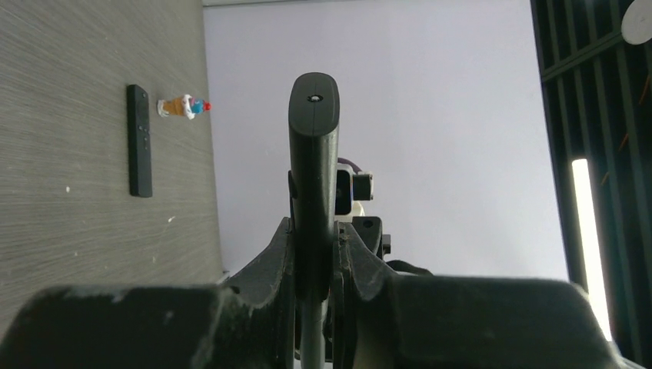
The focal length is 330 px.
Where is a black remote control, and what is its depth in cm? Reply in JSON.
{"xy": [137, 95], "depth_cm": 43.9}
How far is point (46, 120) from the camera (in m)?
0.294
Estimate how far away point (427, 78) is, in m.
0.913
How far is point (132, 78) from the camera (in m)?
0.454
